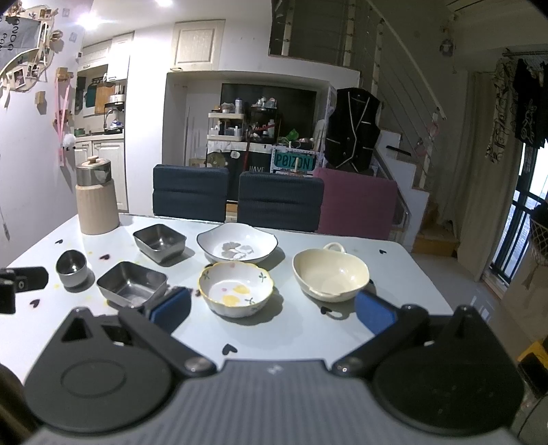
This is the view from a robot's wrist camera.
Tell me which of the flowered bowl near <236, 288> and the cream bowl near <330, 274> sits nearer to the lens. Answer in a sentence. Of the flowered bowl near <236, 288> and the cream bowl near <330, 274>, the lower depth value goes to the flowered bowl.
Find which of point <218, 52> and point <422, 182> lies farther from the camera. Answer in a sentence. When point <218, 52> and point <422, 182> are compared by camera distance, the farther is point <422, 182>.
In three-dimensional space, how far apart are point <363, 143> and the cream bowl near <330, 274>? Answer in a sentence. The Euclidean distance from point <363, 143> to the cream bowl near <330, 274> measures 1.65 meters.
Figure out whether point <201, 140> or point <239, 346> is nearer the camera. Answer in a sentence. For point <239, 346> versus point <201, 140>, closer to the camera is point <239, 346>.
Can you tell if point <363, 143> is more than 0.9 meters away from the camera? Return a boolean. true
